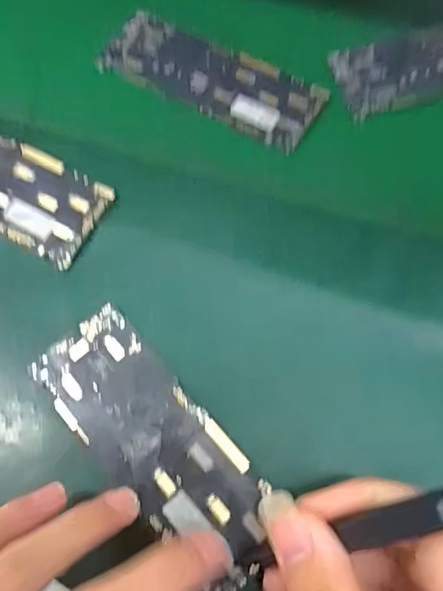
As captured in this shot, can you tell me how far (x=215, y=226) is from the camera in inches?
9.95

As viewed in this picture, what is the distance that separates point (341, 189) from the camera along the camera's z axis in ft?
0.83

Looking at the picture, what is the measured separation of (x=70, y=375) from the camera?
22.6 centimetres

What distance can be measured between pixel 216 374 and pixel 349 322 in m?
0.06

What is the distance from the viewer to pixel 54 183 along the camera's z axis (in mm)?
260

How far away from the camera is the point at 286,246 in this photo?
0.24m

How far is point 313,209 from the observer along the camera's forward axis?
24.9cm

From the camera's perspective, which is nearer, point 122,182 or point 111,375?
point 111,375

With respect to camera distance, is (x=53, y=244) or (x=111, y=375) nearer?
(x=111, y=375)

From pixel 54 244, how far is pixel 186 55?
137 mm

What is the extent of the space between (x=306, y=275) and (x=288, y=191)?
4.9 centimetres

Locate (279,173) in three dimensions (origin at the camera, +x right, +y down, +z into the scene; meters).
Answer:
(0.029, -0.061, 0.265)

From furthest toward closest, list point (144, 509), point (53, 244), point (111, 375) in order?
1. point (53, 244)
2. point (111, 375)
3. point (144, 509)

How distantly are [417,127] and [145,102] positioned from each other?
143 mm

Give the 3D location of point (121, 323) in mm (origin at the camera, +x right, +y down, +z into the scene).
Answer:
(-44, 13, 233)

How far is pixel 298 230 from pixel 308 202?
17mm

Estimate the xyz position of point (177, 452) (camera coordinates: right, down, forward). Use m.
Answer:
(-0.018, 0.064, 0.208)

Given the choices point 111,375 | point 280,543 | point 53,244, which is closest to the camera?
point 280,543

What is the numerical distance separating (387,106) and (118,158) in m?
0.14

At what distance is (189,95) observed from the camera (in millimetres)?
289

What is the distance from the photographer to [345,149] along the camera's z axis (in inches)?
10.46

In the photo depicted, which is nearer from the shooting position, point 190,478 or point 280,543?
point 280,543

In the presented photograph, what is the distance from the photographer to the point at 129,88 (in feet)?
0.97
